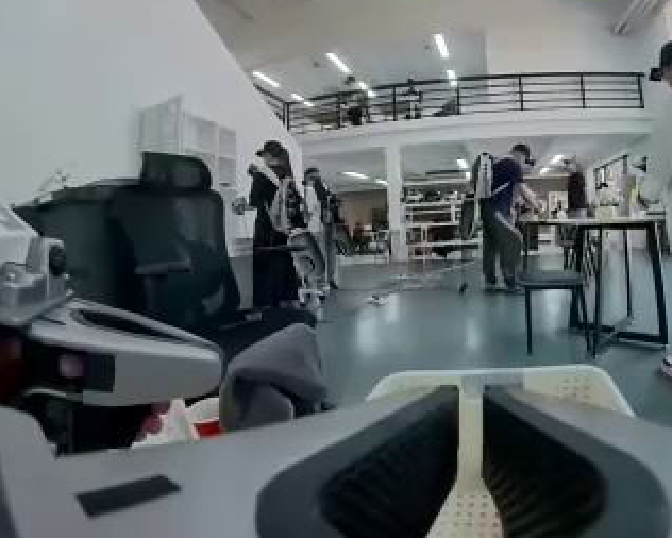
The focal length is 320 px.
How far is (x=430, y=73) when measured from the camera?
5729 mm

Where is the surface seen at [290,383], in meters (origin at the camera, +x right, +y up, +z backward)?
(-0.052, -0.121, -0.357)

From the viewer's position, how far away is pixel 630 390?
931mm

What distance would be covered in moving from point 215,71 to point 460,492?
409.7 cm

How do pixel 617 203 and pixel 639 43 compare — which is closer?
pixel 617 203

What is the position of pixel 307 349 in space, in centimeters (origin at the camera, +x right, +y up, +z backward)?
(-3.8, -10.1, -42.7)

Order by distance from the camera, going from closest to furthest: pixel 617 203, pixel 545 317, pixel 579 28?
pixel 617 203
pixel 545 317
pixel 579 28

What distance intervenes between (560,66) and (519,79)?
0.858 metres

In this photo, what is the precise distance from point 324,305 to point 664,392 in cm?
303.1

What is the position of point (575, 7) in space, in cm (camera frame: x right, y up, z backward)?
(396.9, 503.9, -366.6)

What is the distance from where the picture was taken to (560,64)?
4177mm

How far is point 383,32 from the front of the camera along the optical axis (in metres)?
5.547

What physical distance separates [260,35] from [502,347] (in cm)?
791.7

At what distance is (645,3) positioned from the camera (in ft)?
8.040

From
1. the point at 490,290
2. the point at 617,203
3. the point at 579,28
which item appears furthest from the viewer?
the point at 579,28

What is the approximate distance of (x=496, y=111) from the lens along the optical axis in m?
4.887

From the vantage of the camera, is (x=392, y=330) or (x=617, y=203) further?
(x=392, y=330)

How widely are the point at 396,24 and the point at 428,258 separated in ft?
15.713

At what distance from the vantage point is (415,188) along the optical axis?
628.2 centimetres

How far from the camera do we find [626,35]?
130.74 inches

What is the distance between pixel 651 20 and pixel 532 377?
6873 mm

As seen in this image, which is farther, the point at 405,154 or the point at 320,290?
the point at 405,154

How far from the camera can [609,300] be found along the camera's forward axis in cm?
187.0
